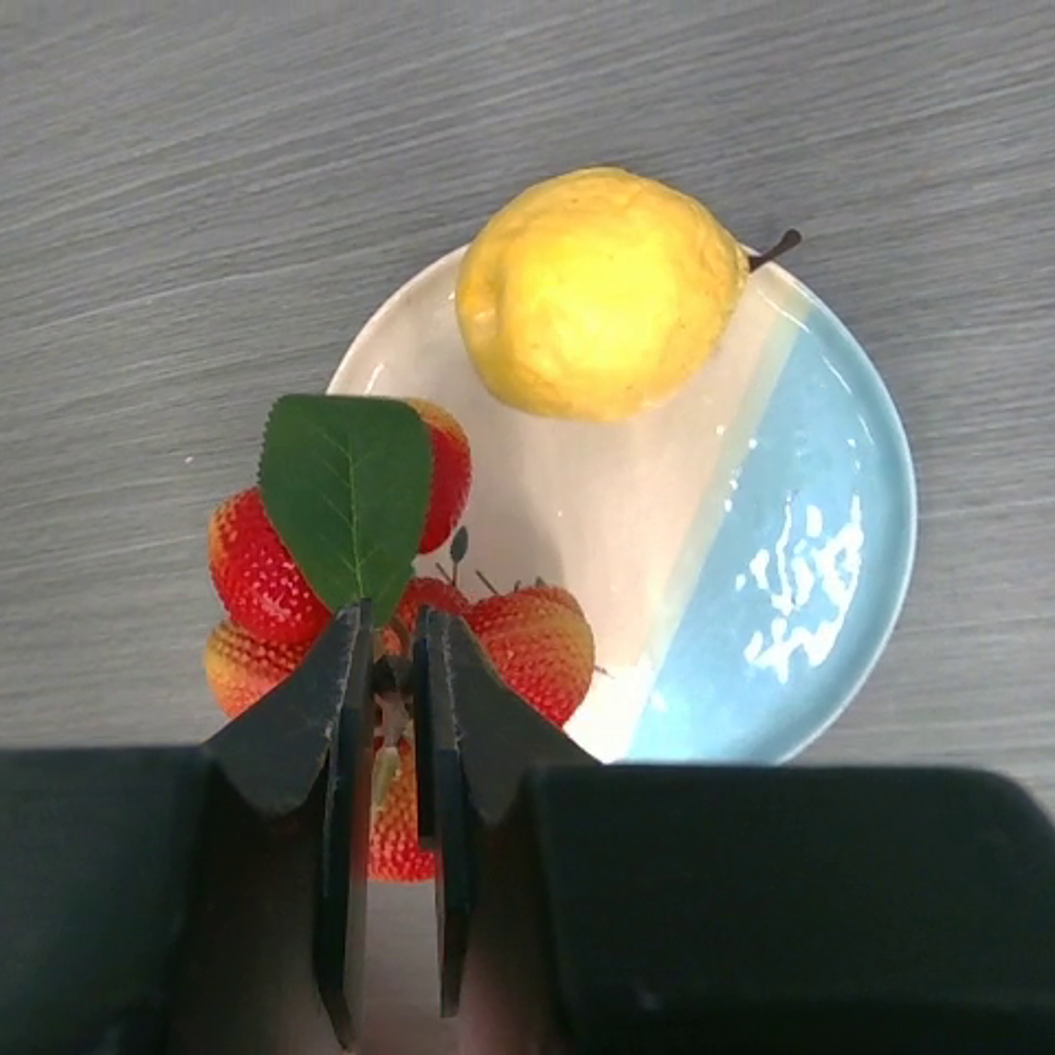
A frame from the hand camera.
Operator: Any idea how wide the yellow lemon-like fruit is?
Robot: 7.3 cm
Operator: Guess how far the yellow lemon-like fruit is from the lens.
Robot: 22.1 cm
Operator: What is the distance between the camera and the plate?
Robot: 29.0 cm
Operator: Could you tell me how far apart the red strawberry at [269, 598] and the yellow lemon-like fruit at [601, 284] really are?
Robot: 11.6 cm
